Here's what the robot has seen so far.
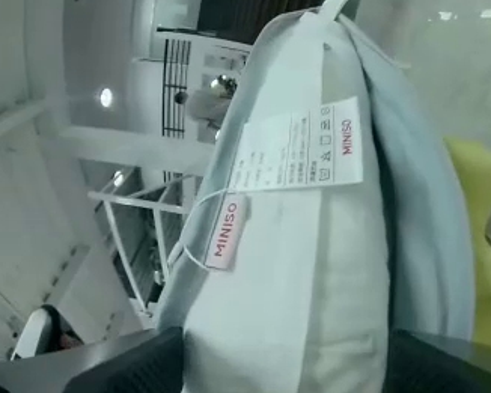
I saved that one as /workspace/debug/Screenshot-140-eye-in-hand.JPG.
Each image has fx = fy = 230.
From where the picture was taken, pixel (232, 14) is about 4.39 m away.
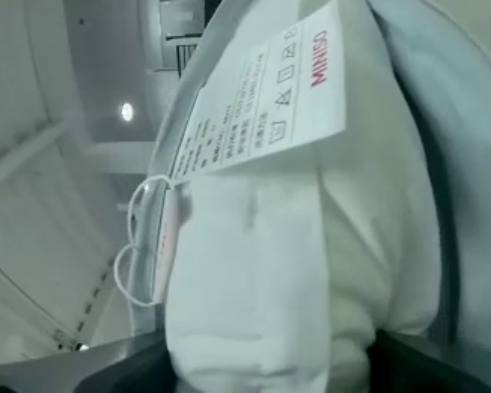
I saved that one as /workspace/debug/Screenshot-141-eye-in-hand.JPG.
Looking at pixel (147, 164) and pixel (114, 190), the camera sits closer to pixel (147, 164).
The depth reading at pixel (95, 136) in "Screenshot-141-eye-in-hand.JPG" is 2.16 m.
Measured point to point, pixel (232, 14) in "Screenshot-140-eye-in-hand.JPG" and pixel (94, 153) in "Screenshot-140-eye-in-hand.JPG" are 4.36 m apart.
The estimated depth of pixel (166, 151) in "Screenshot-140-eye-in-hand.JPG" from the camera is 2.11 m.
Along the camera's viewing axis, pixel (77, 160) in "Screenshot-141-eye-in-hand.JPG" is 2.19 m out.
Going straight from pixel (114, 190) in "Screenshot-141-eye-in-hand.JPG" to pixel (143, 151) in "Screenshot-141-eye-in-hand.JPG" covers 0.72 m.
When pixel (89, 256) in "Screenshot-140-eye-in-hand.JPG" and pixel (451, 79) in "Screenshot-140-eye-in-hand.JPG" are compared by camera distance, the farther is pixel (89, 256) in "Screenshot-140-eye-in-hand.JPG".
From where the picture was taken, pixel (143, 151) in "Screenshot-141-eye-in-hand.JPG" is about 2.18 m away.
